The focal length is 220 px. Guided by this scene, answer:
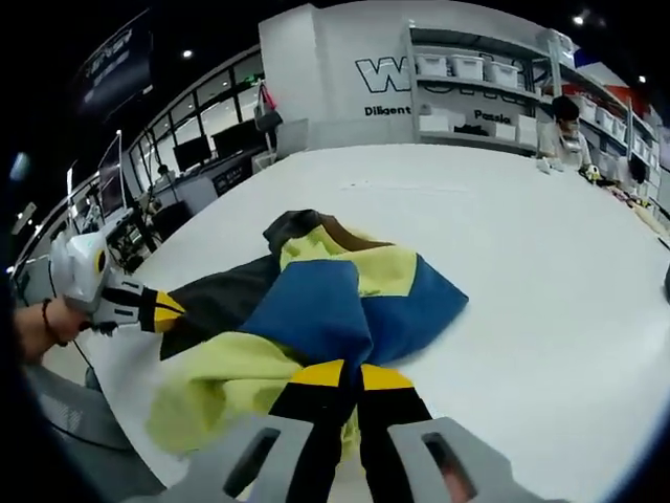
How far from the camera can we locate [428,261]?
244 mm

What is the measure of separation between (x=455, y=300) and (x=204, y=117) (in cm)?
483.5

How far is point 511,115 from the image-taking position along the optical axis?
1632mm

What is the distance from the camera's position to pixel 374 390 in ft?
0.27

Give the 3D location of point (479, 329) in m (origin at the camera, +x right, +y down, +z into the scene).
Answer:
(0.115, 0.058, 0.163)

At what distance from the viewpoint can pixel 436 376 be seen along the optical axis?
140 mm

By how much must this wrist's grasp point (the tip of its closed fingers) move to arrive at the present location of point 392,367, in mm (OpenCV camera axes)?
(22, 24, 25)

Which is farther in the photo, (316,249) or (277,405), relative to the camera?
(316,249)

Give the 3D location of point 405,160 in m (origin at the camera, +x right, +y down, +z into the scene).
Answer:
(0.178, -0.316, 0.622)

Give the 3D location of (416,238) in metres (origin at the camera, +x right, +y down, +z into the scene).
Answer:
(0.090, -0.032, 0.283)

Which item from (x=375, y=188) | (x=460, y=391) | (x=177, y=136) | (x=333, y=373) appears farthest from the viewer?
(x=177, y=136)

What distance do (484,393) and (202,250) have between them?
0.46 metres

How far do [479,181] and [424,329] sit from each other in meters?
0.45

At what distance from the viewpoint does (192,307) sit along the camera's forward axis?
0.22 metres

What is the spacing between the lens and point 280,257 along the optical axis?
241 mm

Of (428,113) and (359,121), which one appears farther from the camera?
(428,113)

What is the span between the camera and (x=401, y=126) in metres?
2.17

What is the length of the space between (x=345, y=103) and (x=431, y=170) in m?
2.28

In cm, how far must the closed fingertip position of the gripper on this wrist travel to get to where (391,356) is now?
3.5

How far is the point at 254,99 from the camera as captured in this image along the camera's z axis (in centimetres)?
261.0

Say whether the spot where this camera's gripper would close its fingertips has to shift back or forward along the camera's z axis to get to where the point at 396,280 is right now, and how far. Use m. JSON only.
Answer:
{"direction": "forward", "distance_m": 0.056}

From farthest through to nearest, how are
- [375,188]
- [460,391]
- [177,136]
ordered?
[177,136] → [375,188] → [460,391]

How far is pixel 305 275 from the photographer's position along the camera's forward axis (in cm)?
16.2

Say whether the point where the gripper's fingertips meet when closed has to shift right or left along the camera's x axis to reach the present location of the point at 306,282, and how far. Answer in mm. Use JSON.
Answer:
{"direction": "left", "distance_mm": 41}

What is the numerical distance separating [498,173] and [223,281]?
27.29 inches

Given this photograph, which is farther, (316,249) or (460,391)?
(316,249)

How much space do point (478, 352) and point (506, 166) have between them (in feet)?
2.33
